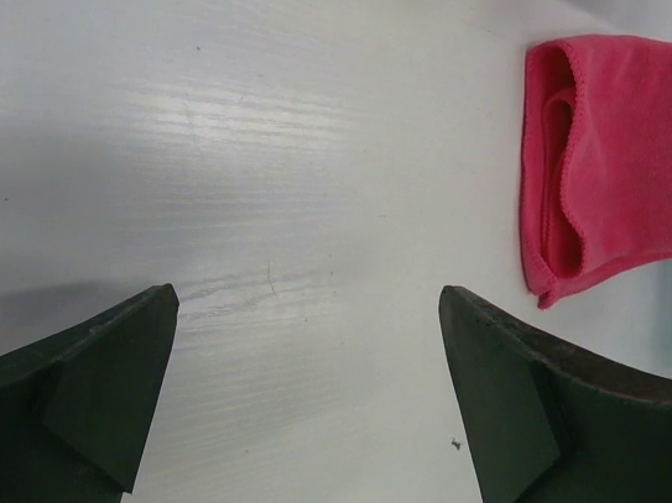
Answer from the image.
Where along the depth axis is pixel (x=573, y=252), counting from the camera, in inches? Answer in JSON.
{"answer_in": 12.2}
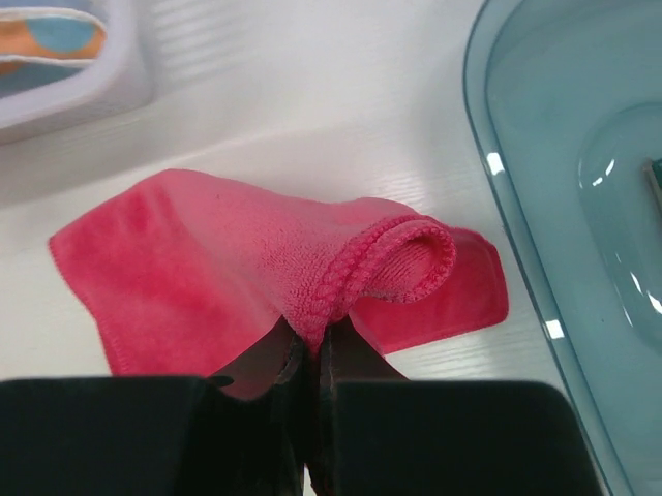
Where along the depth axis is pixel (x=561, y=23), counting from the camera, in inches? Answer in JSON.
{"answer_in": 11.1}
